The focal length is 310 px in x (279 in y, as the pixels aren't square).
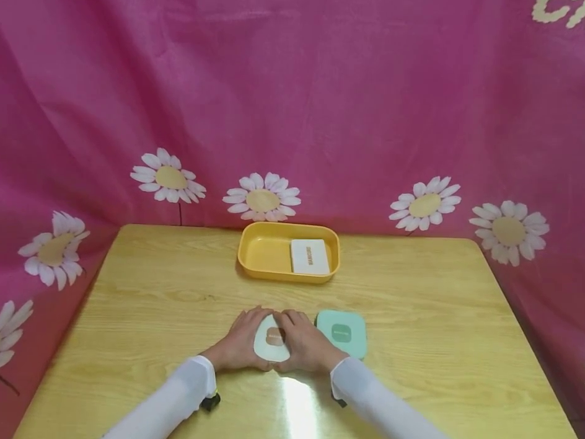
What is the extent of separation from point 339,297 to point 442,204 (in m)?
0.36

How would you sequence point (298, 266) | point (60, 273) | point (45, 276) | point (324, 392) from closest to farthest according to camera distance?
point (45, 276) < point (60, 273) < point (324, 392) < point (298, 266)

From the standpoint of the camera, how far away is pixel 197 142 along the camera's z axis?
58.6cm

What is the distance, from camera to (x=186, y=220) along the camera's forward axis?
845mm

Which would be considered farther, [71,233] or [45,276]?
[71,233]

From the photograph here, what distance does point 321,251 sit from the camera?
2.614 feet

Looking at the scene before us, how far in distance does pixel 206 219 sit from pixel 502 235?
2.468ft

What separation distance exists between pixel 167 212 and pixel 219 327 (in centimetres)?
36.5

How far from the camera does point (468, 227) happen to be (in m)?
0.87

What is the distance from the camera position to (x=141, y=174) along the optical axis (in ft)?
2.20

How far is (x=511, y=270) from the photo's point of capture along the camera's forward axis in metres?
0.80

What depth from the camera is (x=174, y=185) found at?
0.73 m

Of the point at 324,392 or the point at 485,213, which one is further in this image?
the point at 485,213

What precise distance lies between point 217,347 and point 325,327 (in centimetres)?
23.0

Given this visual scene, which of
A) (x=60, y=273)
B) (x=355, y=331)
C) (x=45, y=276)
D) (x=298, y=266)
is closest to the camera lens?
(x=45, y=276)

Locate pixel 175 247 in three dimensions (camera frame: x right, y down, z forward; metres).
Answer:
(-0.317, 0.083, 0.819)

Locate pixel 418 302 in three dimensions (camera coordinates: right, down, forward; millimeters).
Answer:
(294, 216, 755)

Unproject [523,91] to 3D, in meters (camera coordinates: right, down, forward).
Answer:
(0.383, -0.237, 0.546)

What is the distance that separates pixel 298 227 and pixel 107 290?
1.600ft

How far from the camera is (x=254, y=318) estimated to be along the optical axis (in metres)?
0.64

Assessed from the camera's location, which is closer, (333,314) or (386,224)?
(333,314)

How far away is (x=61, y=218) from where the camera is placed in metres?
0.50

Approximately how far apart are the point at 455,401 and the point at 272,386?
347 mm
